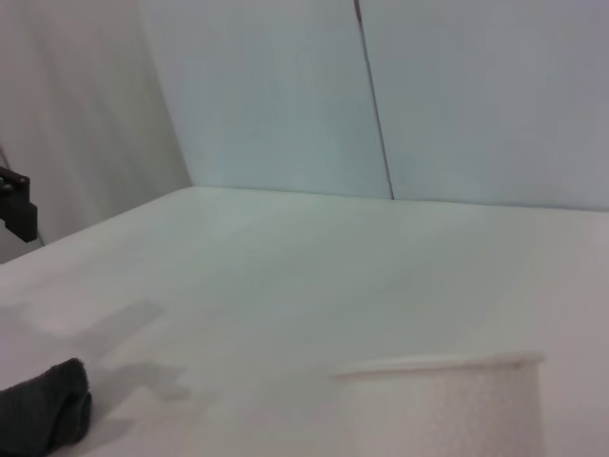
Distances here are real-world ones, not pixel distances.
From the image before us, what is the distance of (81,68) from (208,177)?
0.618 metres

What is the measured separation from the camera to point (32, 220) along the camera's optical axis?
0.309m

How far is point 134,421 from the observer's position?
339 millimetres

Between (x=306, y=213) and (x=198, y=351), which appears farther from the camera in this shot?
(x=306, y=213)

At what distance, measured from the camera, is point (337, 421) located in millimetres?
299

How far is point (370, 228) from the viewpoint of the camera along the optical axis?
543 millimetres

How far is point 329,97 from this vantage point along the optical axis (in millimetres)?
600

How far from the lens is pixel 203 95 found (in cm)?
75.6

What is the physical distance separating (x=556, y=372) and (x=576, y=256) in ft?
0.434

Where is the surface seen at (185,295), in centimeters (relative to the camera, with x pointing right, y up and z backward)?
(-10.8, -5.6, -49.6)

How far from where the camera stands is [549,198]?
1.567ft

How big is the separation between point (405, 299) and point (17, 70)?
1.404 m

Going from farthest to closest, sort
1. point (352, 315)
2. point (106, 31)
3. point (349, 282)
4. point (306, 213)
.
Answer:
1. point (106, 31)
2. point (306, 213)
3. point (349, 282)
4. point (352, 315)

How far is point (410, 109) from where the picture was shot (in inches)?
21.10

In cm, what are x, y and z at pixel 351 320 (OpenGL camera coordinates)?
(2.8, -6.1, -39.4)

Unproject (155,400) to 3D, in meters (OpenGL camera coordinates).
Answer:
(-0.095, -0.104, -0.356)

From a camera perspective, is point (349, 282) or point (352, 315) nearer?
point (352, 315)

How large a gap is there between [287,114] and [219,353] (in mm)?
344

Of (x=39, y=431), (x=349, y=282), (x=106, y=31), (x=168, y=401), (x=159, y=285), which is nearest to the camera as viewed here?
(x=39, y=431)

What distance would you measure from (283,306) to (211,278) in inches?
4.30

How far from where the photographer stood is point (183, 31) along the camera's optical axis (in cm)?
73.3

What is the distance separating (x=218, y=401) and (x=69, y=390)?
0.081 metres
